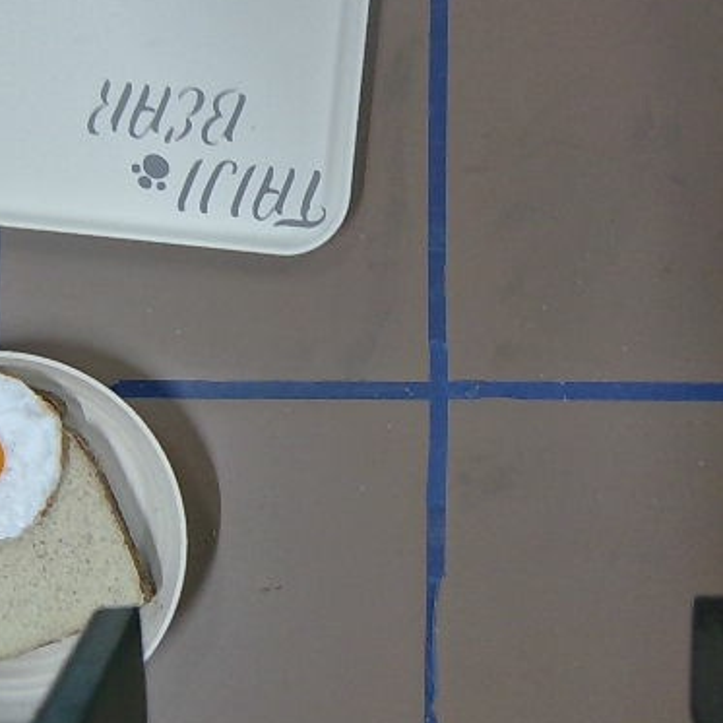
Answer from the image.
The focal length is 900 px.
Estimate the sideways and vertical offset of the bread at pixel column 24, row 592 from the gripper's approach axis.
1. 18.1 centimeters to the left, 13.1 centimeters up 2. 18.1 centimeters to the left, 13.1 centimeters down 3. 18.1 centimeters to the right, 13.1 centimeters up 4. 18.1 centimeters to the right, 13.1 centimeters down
2.
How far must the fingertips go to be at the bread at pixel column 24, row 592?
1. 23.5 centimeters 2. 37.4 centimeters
2.
